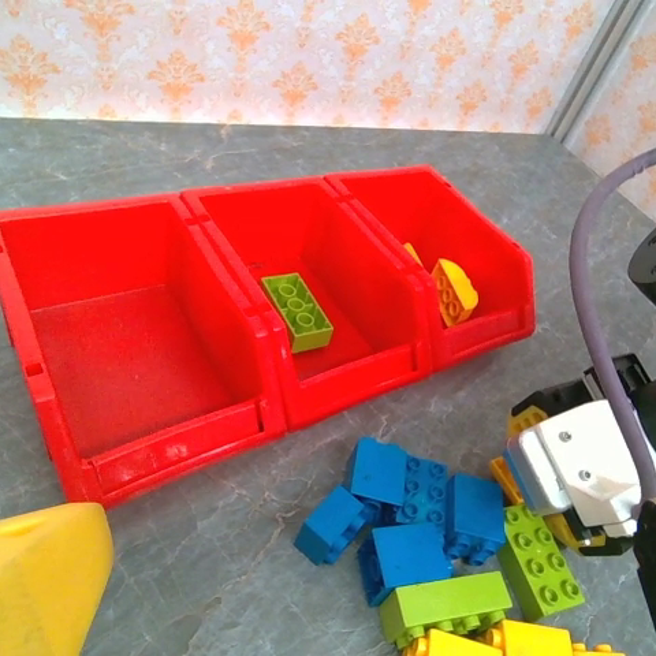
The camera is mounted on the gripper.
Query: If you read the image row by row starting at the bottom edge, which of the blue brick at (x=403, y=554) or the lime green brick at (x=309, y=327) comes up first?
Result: the blue brick
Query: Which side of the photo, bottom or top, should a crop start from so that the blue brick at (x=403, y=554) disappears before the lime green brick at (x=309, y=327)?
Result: bottom
